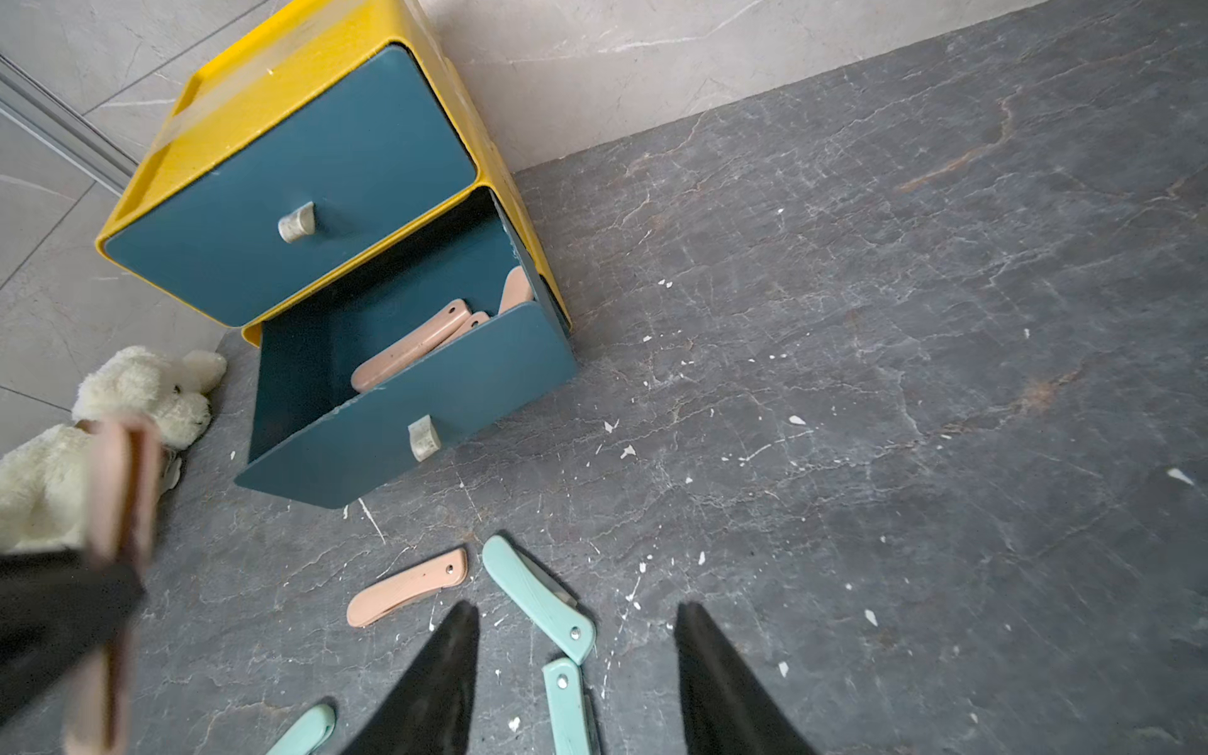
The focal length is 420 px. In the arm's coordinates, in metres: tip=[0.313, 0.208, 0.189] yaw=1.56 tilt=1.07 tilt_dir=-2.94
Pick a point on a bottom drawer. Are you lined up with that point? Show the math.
Bottom drawer: at (329, 436)
Going straight down, the gripper lands at: (696, 650)
Gap right in the image ≈ -0.160 m
Gap up in the image ≈ 0.086 m
Image right, in the arm's axes = (cos(yaw), sin(yaw)) = (cos(1.56), sin(1.56)) = (0.011, 1.000)
Image up, in the arm's axes = (-sin(yaw), cos(yaw)) = (-1.000, 0.011)
Move = gap right × image right + gap up × image up = -0.160 × (0.011, 1.000) + 0.086 × (-1.000, 0.011) = (-0.088, -0.159) m
New position = tip + move = (0.313, 0.208) + (-0.088, -0.159) = (0.225, 0.049) m
Distance to move = √((-0.088)² + (-0.159)²) = 0.182 m
Lined up (within 0.02 m)? 0.182 ≥ 0.02, so no
